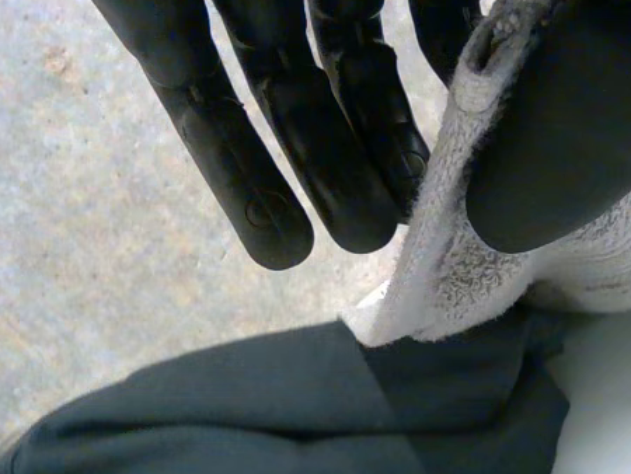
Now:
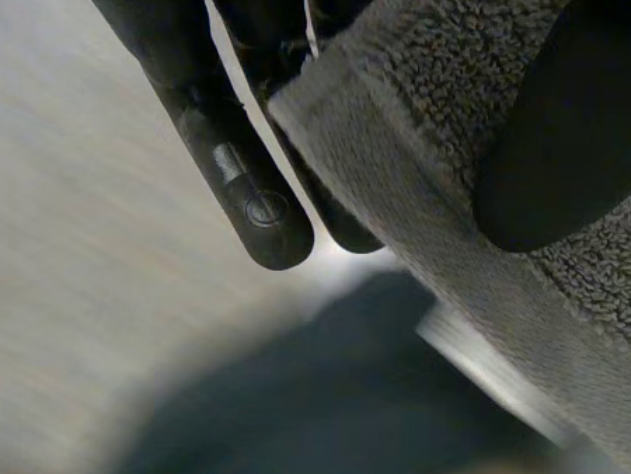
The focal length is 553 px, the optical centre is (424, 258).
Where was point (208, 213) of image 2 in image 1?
[223, 238]
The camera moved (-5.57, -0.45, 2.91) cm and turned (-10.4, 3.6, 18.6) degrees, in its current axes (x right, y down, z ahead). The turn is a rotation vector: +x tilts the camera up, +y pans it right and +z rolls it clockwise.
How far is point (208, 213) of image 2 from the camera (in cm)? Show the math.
In image 1: (223, 238)
Lens distortion: small
Without the rotation = (223, 238) rotated by (10.4, -3.6, -18.6) degrees = (168, 210)
Shift in x = 168 - 208 = -40 px
Pixels from centre = 168 - 424 = -256 px
Depth = (focal length × move right - pixels from centre × move ahead) / shift = (553 × (-5.57) - (-256) × 2.91) / (-40) = (-3080.21 - (-744.96)) / (-40) = -2335.25 / (-40) = 58.4 cm
